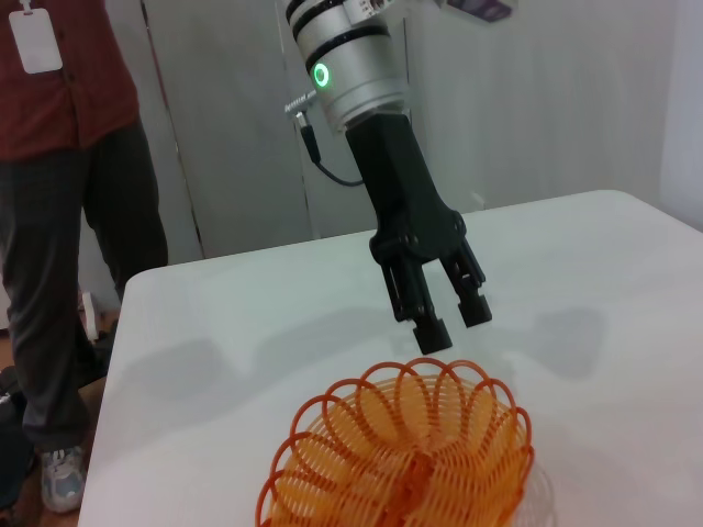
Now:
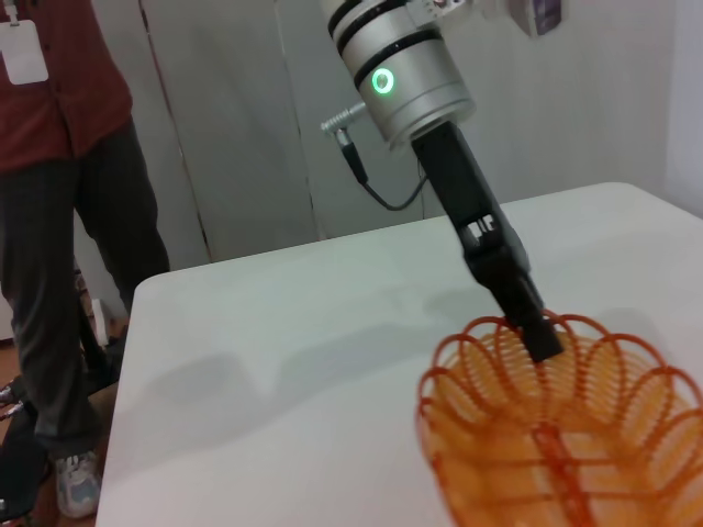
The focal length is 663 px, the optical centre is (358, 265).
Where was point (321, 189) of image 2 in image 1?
[317, 189]
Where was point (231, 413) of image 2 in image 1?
[219, 405]
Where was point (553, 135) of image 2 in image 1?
[549, 141]
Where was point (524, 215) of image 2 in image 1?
[516, 218]
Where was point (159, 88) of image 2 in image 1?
[158, 83]
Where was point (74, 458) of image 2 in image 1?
[60, 452]
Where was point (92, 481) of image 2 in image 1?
[77, 475]
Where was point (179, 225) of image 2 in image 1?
[173, 221]
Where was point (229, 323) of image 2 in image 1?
[219, 316]
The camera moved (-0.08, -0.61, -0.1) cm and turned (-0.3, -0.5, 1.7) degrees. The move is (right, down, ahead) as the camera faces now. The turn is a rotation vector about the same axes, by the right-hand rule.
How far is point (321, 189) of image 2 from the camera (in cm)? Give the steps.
In image 1: (317, 189)
Lens distortion: small
With the camera's turn undone = (317, 189) rotated by (0.3, 0.5, -1.7) degrees = (320, 187)
Parallax in y = 187 - 189 = -2 px, too small to triangulate
Depth by eye ≈ 186.4 cm
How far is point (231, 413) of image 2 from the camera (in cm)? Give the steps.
In image 1: (219, 405)
Lens distortion: small
With the camera's turn undone = (219, 405) rotated by (0.3, 0.5, -1.7) degrees = (229, 405)
Parallax in y = 405 - 413 = -8 px, too small to triangulate
Depth by eye ≈ 49.7 cm
